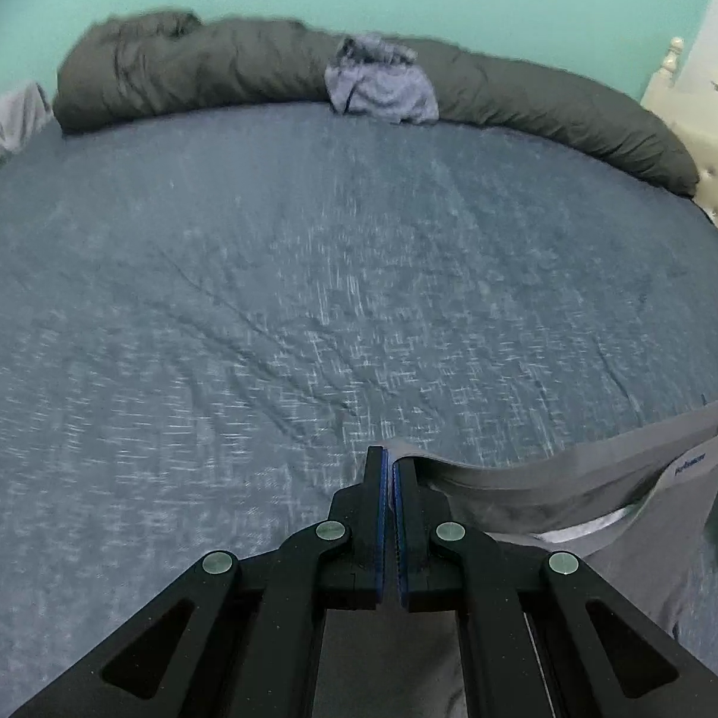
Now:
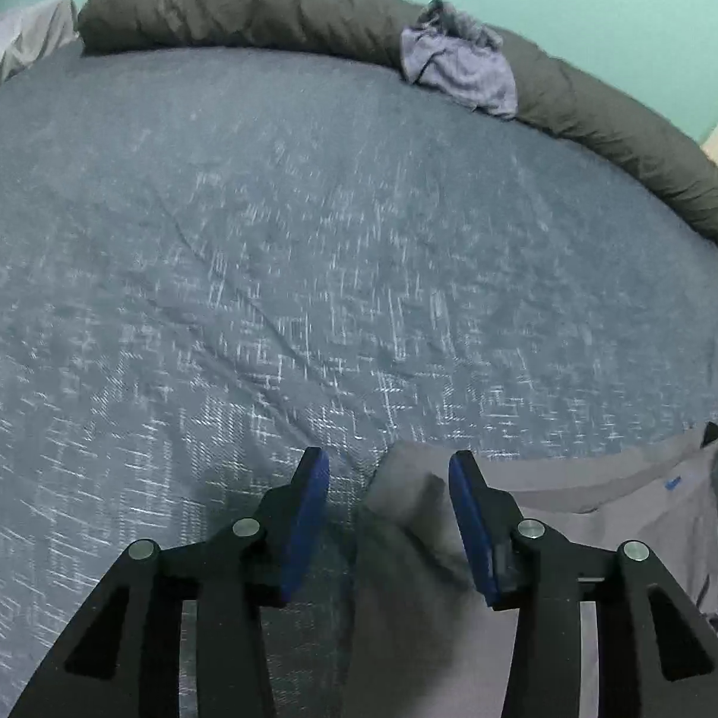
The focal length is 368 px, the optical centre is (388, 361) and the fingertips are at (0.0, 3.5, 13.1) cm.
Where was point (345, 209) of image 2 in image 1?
[286, 235]
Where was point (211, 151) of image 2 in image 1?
[191, 209]
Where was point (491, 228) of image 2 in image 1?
[400, 225]
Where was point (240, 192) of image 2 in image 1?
[215, 239]
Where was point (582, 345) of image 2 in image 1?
[479, 295]
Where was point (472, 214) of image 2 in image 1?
[385, 217]
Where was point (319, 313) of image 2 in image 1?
[272, 304]
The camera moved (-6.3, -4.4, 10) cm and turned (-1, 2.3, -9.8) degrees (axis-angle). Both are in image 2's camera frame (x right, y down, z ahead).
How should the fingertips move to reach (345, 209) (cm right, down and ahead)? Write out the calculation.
Match in image 1: (286, 235)
Lens distortion: too large to triangulate
Depth by eye ≈ 23.9 cm
Right of the camera ≈ -2.9 cm
Down from the camera ≈ -10.6 cm
From the fingertips = (right, down, depth) - fingertips = (-2.9, -10.6, 23.9) - (0.0, 3.5, 13.1) = (-2.9, -14.1, 10.8) cm
Between the fingers? no
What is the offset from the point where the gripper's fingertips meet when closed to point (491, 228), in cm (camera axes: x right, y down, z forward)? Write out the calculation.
Match in image 1: (400, 225)
Lens distortion: too large to triangulate
Depth by eye ≈ 28.9 cm
Right of the camera ≈ 8.8 cm
Down from the camera ≈ -11.3 cm
From the fingertips = (right, down, depth) - fingertips = (8.8, -11.3, 28.9) - (0.0, 3.5, 13.1) = (8.8, -14.8, 15.8) cm
Between the fingers? no
